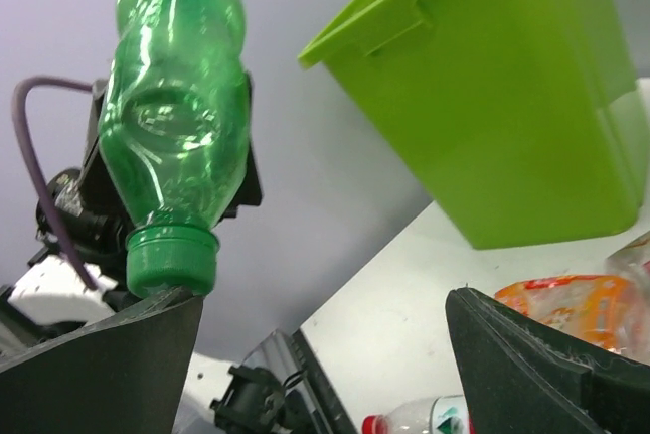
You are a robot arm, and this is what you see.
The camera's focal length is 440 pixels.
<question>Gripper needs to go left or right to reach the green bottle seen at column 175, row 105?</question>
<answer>left</answer>
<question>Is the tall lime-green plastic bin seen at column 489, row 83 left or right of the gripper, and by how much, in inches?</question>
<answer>6.5 inches to the right</answer>
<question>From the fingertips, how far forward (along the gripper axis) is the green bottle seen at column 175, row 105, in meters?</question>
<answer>around 0.062 meters</answer>
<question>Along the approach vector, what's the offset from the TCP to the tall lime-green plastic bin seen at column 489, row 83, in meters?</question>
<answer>around 0.324 meters</answer>
